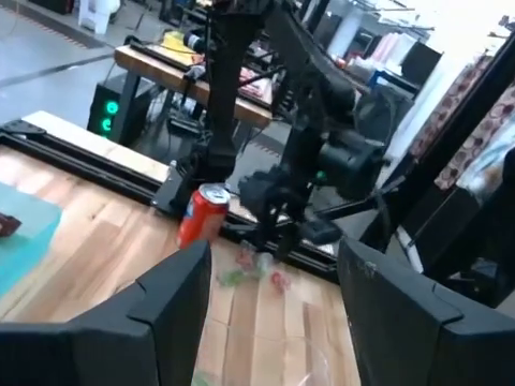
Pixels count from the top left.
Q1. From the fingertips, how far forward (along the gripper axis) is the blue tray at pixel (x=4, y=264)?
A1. About 24.5 cm

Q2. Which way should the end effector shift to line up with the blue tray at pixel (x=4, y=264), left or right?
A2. Left

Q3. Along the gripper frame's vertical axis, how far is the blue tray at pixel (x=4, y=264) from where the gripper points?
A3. 15.2 cm down

